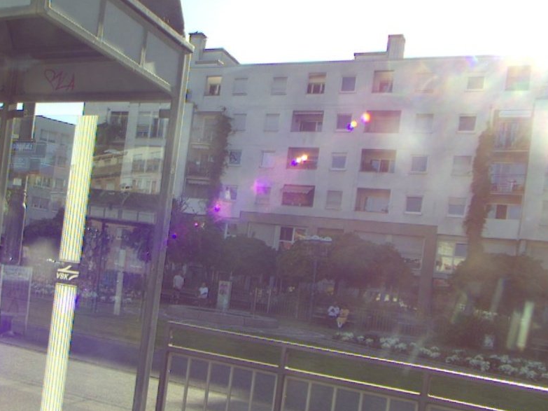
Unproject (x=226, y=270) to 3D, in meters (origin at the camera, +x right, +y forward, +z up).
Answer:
(-3.36, 48.78, -4.39)

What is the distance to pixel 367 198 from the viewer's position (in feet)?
183

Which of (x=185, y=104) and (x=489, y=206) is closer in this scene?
(x=185, y=104)

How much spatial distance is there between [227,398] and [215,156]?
48.7m

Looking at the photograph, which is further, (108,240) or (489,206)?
(489,206)

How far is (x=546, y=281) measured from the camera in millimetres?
43377

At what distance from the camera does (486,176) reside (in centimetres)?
5096

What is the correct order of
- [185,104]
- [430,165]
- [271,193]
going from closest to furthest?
[185,104]
[430,165]
[271,193]

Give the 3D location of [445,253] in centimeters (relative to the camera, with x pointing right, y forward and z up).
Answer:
(1270, 5690, -372)

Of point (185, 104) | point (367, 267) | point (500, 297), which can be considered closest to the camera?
point (185, 104)

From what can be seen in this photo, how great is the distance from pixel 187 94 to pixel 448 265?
49545 millimetres

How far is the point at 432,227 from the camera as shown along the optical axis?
5187cm

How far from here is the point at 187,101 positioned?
4149 mm

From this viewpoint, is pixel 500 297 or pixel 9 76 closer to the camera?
pixel 9 76

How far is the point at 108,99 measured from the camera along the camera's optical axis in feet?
14.0

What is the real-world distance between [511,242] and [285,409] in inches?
1728

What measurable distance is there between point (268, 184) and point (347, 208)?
643 centimetres

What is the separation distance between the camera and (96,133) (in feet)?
14.3

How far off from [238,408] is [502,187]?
45108 mm

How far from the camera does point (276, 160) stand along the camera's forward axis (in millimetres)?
56145

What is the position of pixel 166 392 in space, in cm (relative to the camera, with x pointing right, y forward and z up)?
(-135, 859, -228)

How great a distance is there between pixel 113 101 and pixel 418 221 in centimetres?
4917

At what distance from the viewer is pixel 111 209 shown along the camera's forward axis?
3384 centimetres
